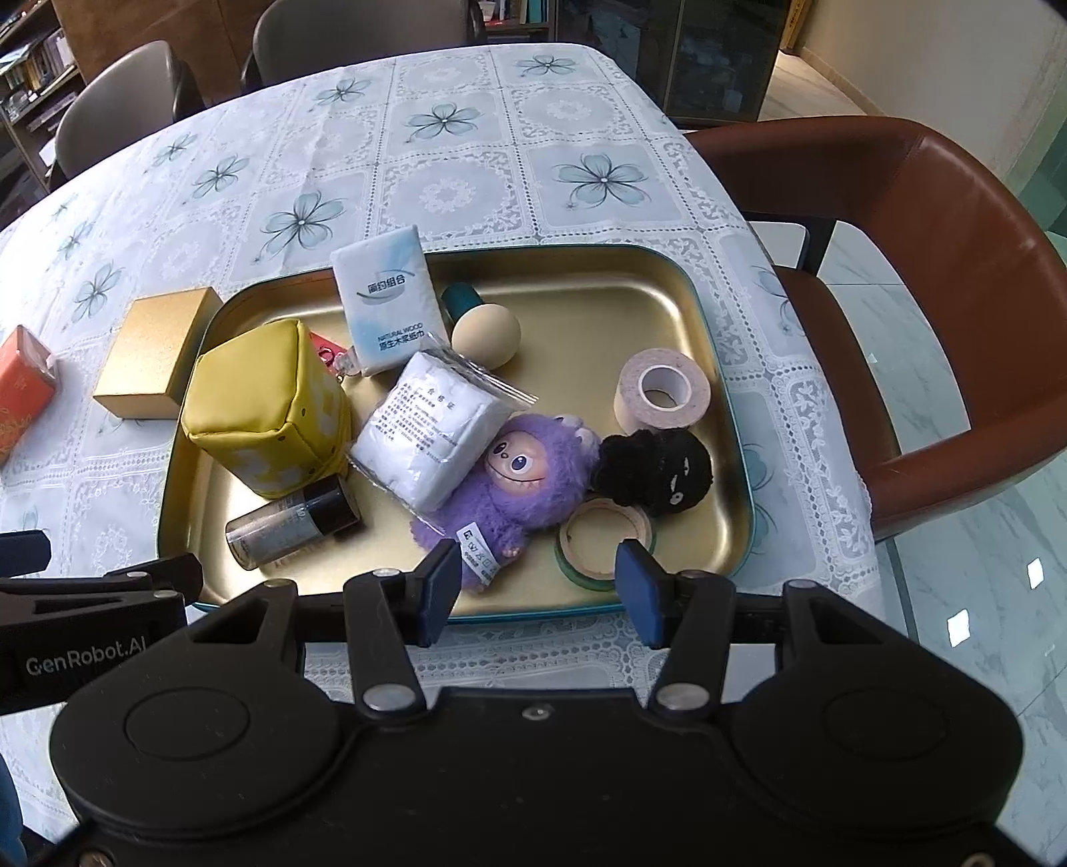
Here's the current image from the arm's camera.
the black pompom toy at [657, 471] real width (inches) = 1.6
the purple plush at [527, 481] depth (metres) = 0.221
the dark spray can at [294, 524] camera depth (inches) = 8.8
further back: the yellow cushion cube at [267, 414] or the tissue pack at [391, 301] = tissue pack
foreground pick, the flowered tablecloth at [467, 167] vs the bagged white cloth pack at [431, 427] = bagged white cloth pack
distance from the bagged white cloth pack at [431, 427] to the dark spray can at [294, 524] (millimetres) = 89
